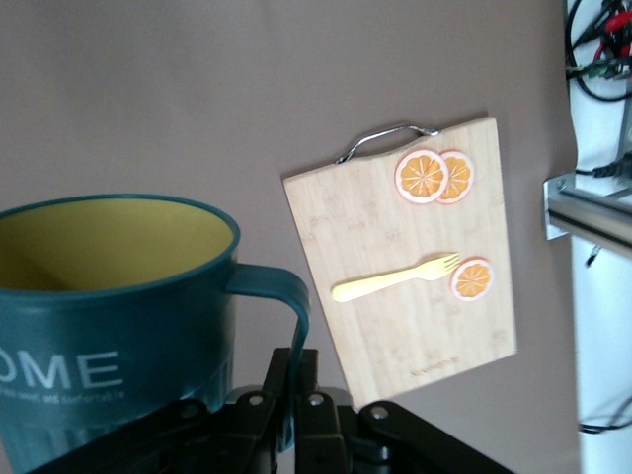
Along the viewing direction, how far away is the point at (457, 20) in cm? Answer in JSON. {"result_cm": 38.0}
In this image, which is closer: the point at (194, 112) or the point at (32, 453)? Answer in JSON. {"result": "point at (32, 453)"}
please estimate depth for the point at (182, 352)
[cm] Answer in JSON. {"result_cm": 10.7}
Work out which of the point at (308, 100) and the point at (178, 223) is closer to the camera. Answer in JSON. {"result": "point at (178, 223)"}
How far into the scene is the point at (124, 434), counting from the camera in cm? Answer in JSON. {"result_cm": 10.3}
